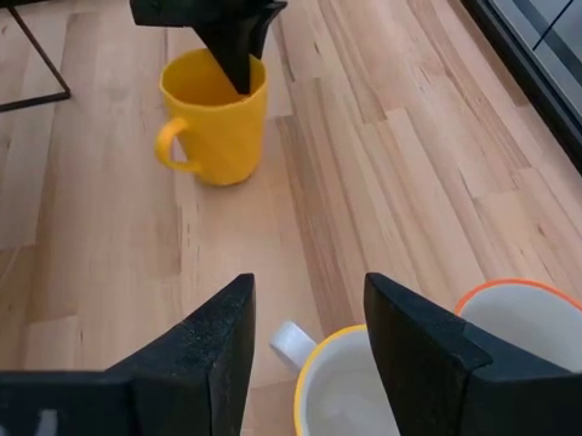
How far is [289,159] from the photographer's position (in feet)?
1.334

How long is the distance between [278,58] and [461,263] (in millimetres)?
320

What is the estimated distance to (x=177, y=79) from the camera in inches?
12.88

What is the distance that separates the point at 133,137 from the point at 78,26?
242 millimetres

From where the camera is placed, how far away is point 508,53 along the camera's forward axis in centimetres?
45.6

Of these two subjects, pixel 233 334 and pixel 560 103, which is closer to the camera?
pixel 233 334

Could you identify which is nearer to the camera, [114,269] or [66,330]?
[66,330]

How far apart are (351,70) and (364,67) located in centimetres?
1.7

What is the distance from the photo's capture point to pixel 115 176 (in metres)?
0.403

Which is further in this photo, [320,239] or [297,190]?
[297,190]

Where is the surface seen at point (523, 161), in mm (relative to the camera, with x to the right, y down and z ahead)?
(230, -56, 397)

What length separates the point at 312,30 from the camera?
20.04 inches

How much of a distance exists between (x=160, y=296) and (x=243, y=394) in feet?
0.893

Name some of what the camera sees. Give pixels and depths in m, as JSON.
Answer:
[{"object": "cream mug", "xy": [347, 386], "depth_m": 0.295}]

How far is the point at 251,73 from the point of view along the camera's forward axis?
1.126 feet

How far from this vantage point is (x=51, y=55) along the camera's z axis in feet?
1.666

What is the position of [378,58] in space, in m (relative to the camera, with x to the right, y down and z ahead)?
(0.106, -0.193, 0.478)

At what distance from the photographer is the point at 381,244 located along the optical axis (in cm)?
35.7
